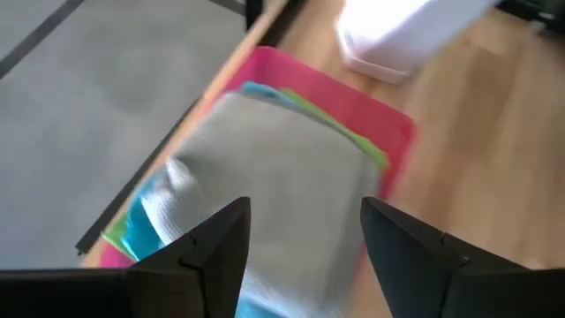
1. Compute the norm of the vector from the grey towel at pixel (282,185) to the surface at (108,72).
57.4in.
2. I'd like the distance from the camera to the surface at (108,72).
52.1in.
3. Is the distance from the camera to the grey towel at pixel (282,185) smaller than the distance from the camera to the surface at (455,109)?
Yes.
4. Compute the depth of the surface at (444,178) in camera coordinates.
12.9in.
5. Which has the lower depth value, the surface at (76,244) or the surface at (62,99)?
The surface at (76,244).
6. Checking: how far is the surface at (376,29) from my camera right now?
12.2in.
